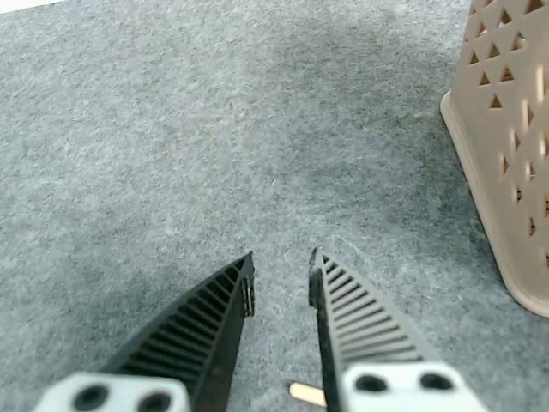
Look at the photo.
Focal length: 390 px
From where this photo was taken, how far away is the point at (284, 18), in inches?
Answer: Roughly 12.1 inches from the viewpoint.
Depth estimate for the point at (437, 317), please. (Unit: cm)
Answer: I'd say 17.0 centimetres.
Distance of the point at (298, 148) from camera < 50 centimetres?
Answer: Yes.
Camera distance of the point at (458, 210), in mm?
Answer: Somewhere near 195 millimetres.
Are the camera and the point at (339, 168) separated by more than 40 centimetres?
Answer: No.
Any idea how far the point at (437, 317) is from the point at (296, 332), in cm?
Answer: It's about 6.2 centimetres.
